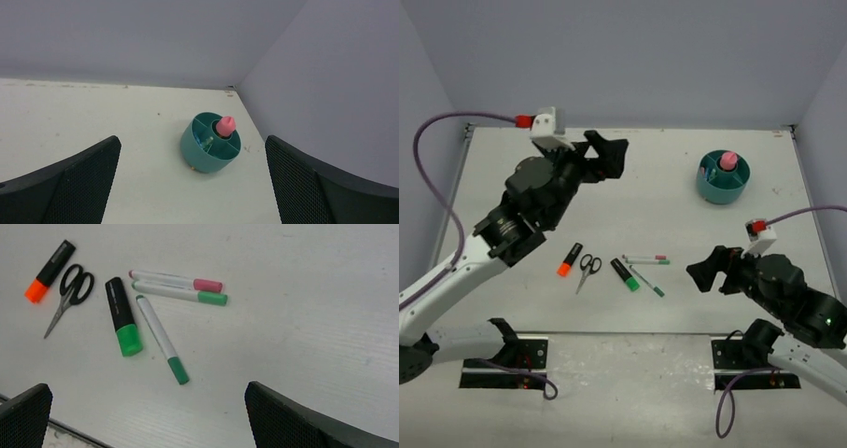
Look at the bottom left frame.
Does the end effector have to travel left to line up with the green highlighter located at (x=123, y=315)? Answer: Yes.
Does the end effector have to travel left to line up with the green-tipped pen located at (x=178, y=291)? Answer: No.
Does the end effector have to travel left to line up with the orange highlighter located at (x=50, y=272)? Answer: Yes.
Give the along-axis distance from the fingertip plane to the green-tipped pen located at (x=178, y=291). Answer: 8.2 in or so.
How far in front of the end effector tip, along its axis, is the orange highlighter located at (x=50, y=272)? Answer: Around 12.1 in forward.
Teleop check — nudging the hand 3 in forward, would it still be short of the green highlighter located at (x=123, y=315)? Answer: Yes.
